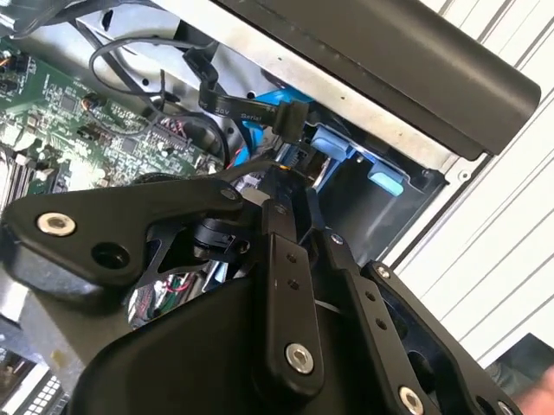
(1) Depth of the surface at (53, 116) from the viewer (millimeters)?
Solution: It's about 301 mm away.
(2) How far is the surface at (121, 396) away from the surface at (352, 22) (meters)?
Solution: I get 0.13 m.
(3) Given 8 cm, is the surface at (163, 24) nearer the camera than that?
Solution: no
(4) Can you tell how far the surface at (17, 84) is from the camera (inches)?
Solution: Somewhere near 12 in.
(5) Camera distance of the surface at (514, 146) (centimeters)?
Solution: It's roughly 30 cm from the lens.
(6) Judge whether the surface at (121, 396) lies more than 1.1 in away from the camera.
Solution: yes
